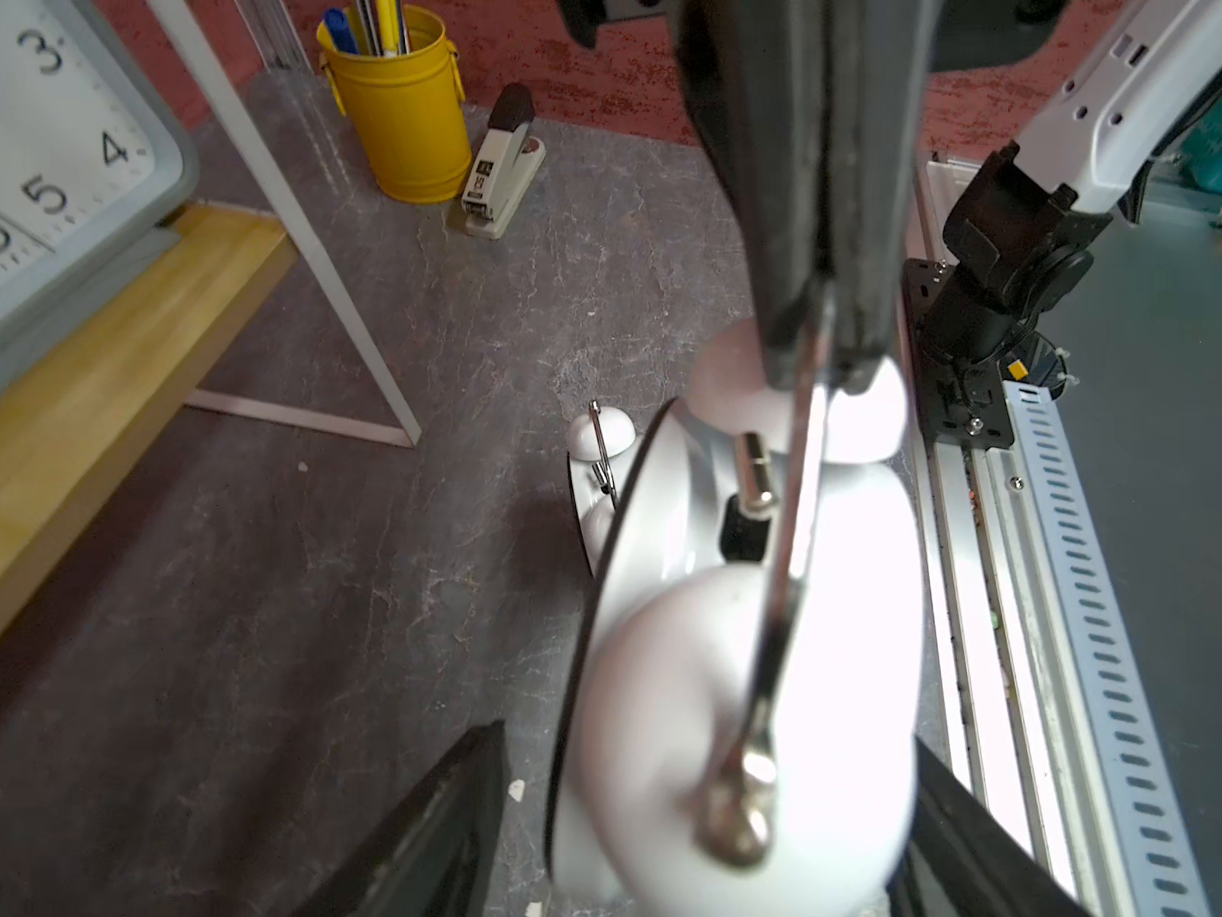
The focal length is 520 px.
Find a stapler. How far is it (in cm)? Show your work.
Location: (509, 157)
Opposite edges: (481, 237), (531, 97)
Apparent span = √((531 - 481)² + (237 - 97)²) = 149 px
Real span ≈ 14.8 cm
Distance = focal length × real span / apparent span = 520 × 14.8 / 149 = 51.7 cm
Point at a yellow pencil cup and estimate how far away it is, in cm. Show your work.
Location: (397, 97)
Opposite edges: (350, 118), (464, 96)
Apparent span = √((464 - 350)² + (118 - 96)²) = 116 px
Real span ≈ 9.5 cm
Distance = focal length × real span / apparent span = 520 × 9.5 / 116 = 42.6 cm
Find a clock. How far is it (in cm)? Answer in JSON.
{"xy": [76, 157], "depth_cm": 18.9}
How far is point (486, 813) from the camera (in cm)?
8.7
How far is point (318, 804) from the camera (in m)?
0.255
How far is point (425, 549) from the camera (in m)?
0.325
